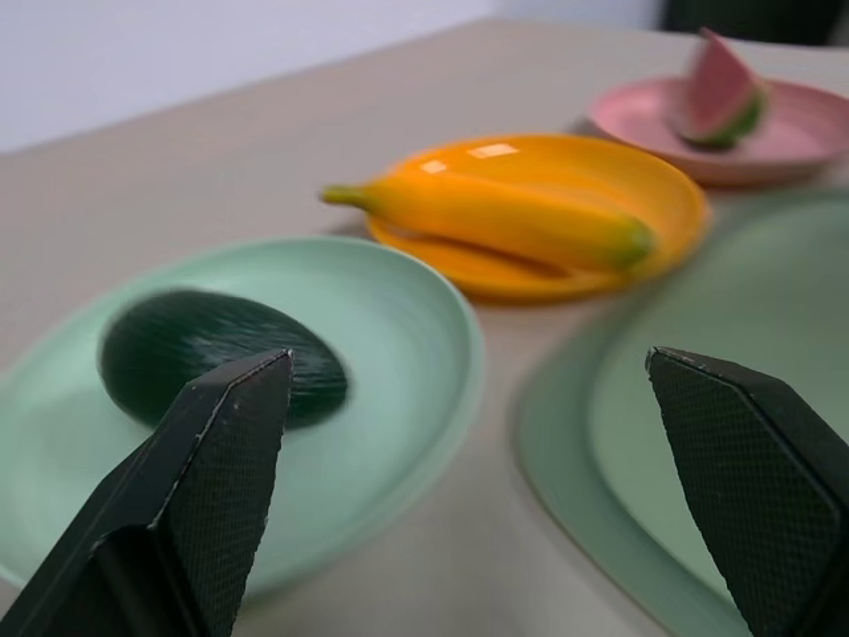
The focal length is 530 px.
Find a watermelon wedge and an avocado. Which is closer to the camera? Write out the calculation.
Watermelon wedge: pixel (720, 105), depth ≈ 36.3 cm
Avocado: pixel (175, 335), depth ≈ 18.6 cm
Comparison: 18.6 < 36.3
Closer: avocado
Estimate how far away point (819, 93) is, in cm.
39.7
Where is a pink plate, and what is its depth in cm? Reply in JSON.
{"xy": [803, 133], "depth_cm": 38.5}
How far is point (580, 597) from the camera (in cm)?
14.7
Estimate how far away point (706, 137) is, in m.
0.37
